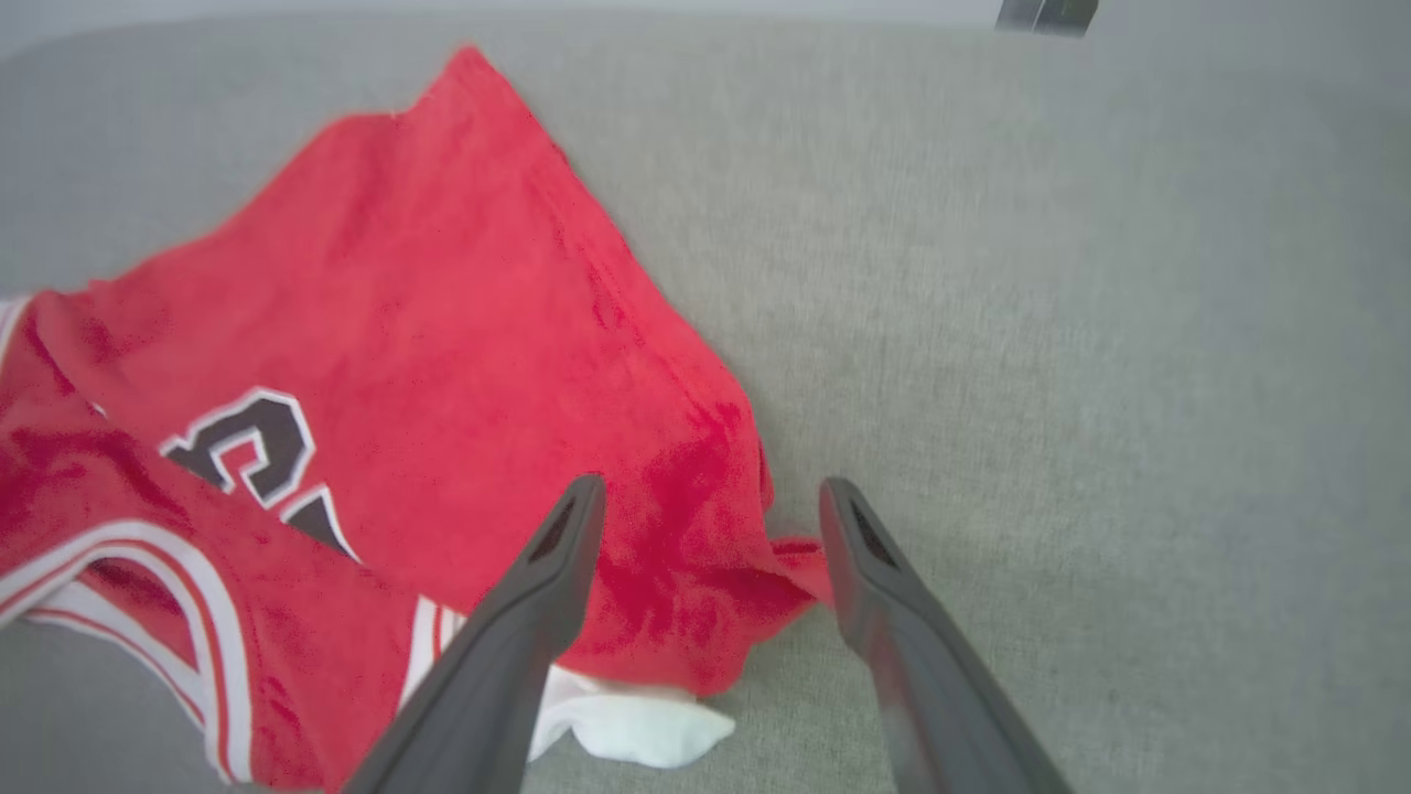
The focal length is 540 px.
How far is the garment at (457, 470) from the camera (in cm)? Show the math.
True size ≈ 25.8 cm
Edge pixels: (128, 650), (700, 338)
Size in the image = √((700 − 128)² + (650 − 338)²) = 652 px
Depth = focal length × true size / size in the image = 540 × 25.8 / 652 = 21.4 cm
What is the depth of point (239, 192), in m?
0.267
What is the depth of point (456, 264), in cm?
23.4
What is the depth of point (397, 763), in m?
0.054
